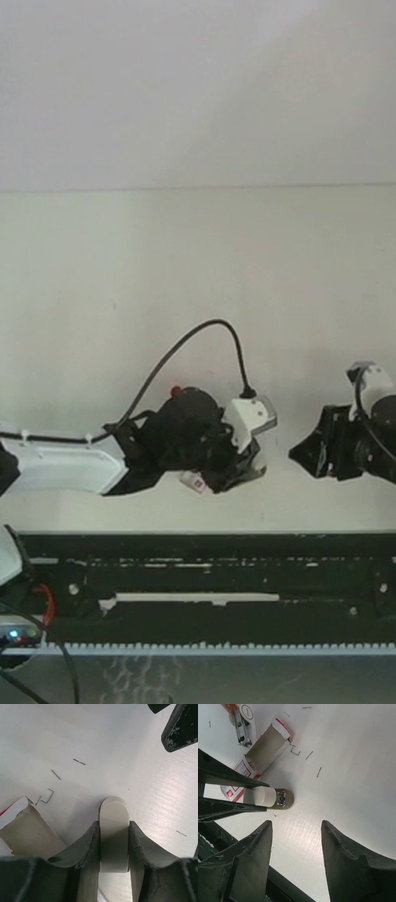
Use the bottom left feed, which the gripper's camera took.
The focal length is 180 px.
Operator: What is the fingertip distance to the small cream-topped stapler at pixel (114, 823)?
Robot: approx. 1.6 centimetres
